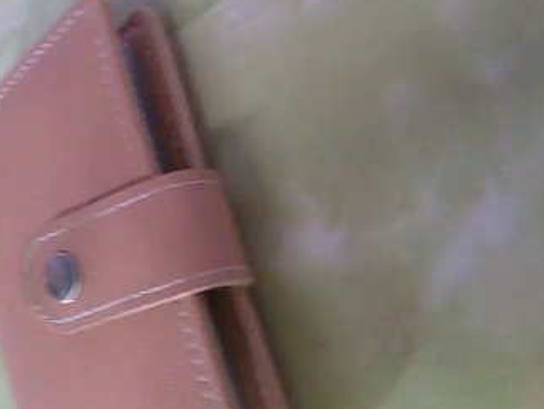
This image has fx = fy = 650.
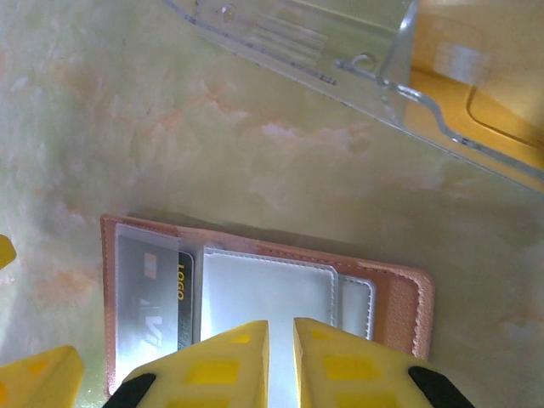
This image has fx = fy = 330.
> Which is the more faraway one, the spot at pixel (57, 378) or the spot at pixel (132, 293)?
spot at pixel (132, 293)
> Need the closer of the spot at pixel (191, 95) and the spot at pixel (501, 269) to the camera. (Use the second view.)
spot at pixel (501, 269)
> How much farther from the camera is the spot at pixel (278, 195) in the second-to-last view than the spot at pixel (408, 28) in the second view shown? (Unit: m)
0.031
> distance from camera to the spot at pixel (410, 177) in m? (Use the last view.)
0.096
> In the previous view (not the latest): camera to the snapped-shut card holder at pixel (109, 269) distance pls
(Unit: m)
0.123
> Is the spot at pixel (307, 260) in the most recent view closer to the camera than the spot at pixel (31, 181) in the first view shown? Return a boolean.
true
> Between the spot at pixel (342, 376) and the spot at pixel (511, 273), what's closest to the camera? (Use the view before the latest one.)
spot at pixel (511, 273)
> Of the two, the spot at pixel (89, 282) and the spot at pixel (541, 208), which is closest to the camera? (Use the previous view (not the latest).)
spot at pixel (541, 208)
